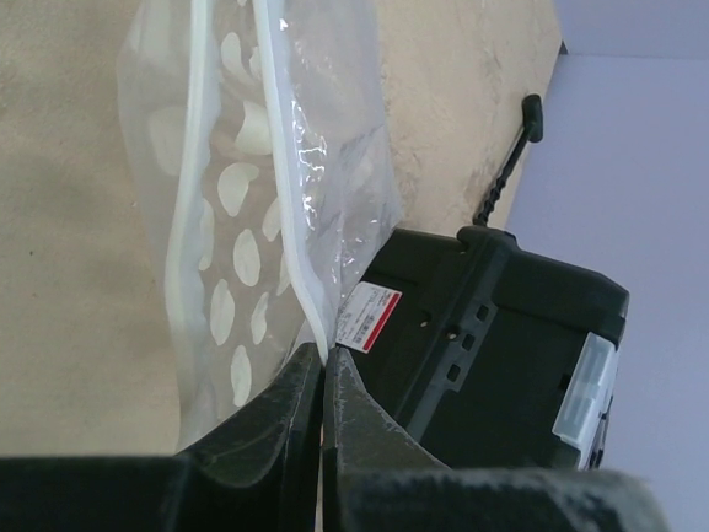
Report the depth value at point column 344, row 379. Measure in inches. 4 inches.
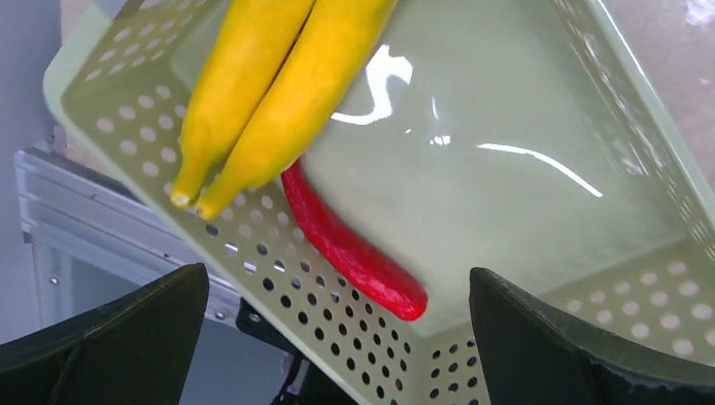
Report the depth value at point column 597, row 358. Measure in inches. 3 inches.
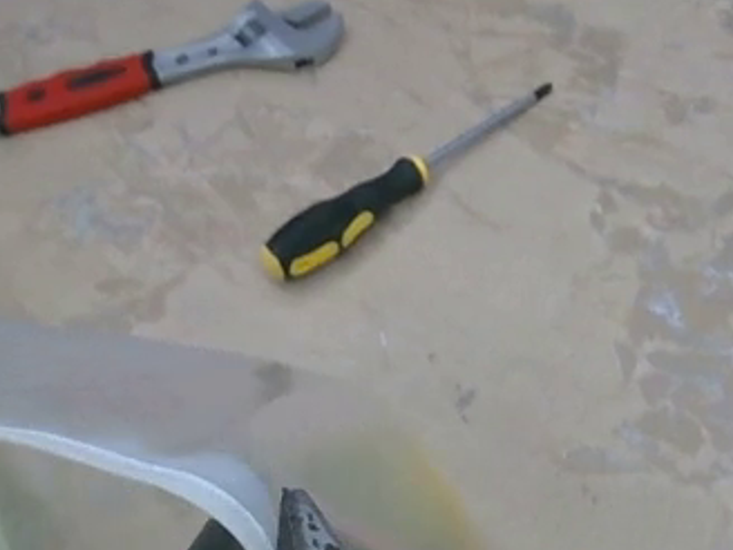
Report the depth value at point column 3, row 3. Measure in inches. 27 inches.
